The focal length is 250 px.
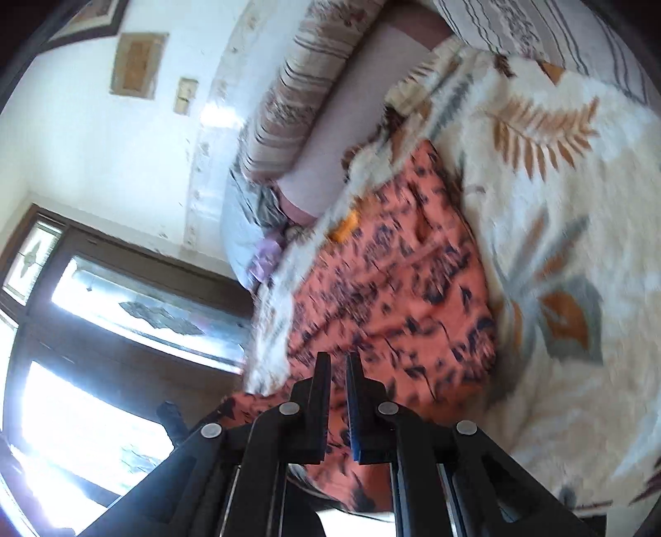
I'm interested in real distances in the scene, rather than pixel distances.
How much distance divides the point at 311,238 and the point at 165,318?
1.079 m

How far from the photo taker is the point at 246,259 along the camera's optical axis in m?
1.084

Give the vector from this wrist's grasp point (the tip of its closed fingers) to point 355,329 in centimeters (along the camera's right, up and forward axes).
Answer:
(2.8, -1.8, 22.9)

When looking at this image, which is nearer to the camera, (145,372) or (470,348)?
(470,348)

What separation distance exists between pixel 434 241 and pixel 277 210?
71.1cm

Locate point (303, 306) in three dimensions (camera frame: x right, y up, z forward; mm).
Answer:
(-75, -36, 590)

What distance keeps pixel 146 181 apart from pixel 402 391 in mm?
1483

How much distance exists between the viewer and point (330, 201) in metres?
0.744

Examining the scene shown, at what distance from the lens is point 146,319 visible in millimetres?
1169

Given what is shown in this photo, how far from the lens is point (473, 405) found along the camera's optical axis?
0.171 metres

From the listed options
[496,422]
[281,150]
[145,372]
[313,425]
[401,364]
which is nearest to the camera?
[313,425]

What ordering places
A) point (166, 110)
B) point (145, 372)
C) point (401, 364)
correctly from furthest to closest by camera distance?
1. point (145, 372)
2. point (166, 110)
3. point (401, 364)

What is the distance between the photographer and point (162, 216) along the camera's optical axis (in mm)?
1206

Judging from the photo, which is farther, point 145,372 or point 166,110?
point 145,372

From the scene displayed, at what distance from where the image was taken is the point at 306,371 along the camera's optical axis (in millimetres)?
457

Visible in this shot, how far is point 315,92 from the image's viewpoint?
1.478ft

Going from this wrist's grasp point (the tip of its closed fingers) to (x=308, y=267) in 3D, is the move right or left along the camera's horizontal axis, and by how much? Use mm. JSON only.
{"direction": "left", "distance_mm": 75}

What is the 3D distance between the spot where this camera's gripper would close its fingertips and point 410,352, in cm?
14.3

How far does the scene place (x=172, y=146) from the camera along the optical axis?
845 mm

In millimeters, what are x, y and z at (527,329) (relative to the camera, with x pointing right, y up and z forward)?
(146, -29, 151)

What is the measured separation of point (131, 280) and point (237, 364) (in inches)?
33.84

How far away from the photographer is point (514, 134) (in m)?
0.195

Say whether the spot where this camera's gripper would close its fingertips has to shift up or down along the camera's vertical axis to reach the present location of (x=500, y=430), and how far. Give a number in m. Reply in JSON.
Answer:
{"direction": "down", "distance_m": 0.069}

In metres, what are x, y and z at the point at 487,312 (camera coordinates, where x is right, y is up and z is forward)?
(0.122, -0.017, 0.177)

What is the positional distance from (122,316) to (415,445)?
161.7 cm

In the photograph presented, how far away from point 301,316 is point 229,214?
30.77 inches

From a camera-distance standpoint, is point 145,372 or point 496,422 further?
point 145,372
